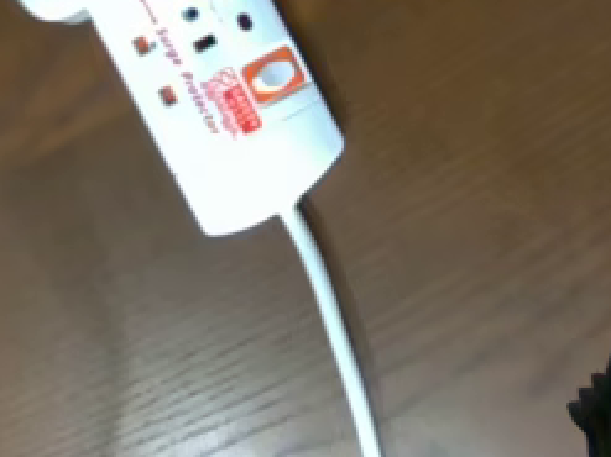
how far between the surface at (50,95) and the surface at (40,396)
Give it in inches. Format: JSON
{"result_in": 5.3}
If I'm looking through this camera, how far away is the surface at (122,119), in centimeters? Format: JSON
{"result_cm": 33.1}
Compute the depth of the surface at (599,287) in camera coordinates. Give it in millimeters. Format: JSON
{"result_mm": 347}
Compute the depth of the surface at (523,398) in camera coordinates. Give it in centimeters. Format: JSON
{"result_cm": 35.5}
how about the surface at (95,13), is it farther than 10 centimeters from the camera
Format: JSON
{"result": true}
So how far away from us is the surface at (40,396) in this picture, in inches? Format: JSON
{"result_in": 13.9}
